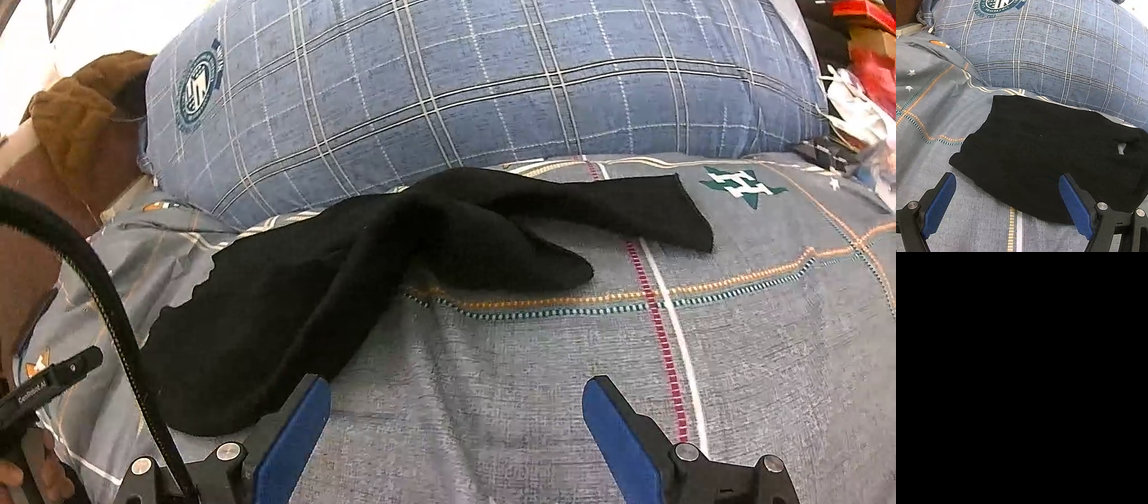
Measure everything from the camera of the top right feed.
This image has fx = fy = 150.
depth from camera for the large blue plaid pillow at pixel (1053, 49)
It's roughly 38.9 cm from the lens.

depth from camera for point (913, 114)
It's roughly 19.1 cm from the lens.

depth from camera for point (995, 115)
It's roughly 29.7 cm from the lens.

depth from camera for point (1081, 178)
It's roughly 20.9 cm from the lens.

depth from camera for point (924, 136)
It's roughly 20.8 cm from the lens.

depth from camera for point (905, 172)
It's roughly 15.8 cm from the lens.

